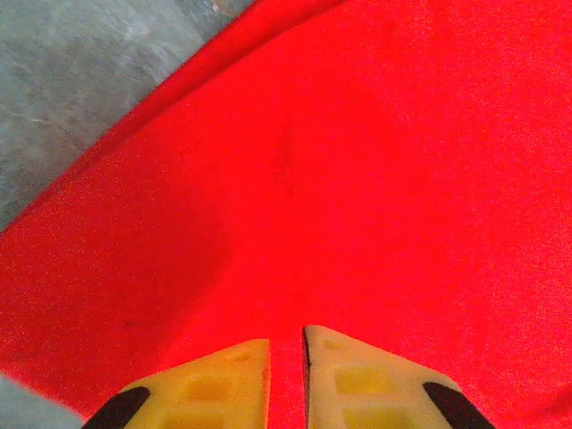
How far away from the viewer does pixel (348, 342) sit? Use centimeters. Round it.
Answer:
About 8 centimeters.
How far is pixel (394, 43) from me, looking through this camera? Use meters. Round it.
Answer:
About 0.14 meters.
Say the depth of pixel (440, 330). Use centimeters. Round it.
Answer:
About 21 centimeters.
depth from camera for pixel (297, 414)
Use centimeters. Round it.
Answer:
About 17 centimeters.
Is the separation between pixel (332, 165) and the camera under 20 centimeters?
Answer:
Yes.
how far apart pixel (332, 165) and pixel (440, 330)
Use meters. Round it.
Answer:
About 0.14 meters.
